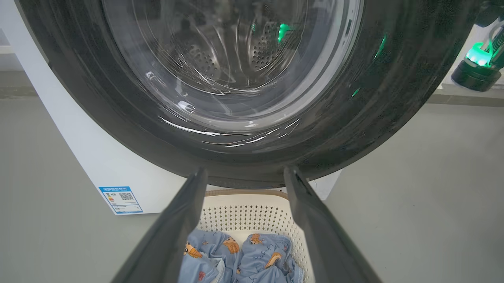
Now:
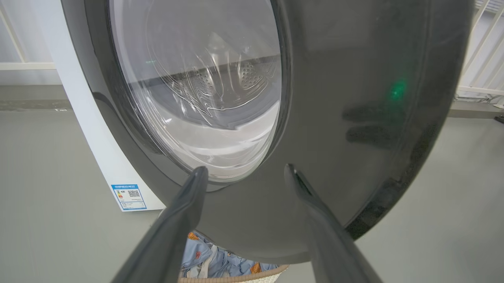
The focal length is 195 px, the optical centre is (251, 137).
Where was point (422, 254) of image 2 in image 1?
[458, 266]
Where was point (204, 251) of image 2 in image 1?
[209, 272]
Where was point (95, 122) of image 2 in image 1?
[69, 114]
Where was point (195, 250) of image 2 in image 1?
[197, 271]
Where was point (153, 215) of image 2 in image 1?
[150, 219]
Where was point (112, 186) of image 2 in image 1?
[101, 188]
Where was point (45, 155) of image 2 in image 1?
[35, 147]
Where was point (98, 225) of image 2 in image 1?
[89, 229]
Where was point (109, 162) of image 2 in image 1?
[93, 161]
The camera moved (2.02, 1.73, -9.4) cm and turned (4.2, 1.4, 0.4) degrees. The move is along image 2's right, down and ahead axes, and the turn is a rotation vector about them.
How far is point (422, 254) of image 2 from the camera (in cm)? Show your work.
Same point in image 1: (458, 266)
Lens distortion: too large to triangulate
Depth ≈ 52.4 cm
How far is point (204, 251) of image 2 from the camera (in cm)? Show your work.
Same point in image 1: (209, 272)
Lens distortion: small
Corrected for the turn = (209, 272) rotated by (-4.2, -1.4, -0.4) degrees = (203, 296)
Parallax in y = 296 − 251 = 45 px
Pixels from centre = 296 − 137 = 159 px
Depth = (focal length × move down − pixels from centre × move ahead) ÷ parallax = (195 × 1.73 − 159 × (-9.4)) ÷ 45 = (337.35 − (-1494.6)) ÷ 45 = 1831.95 ÷ 45 = 40.7 cm
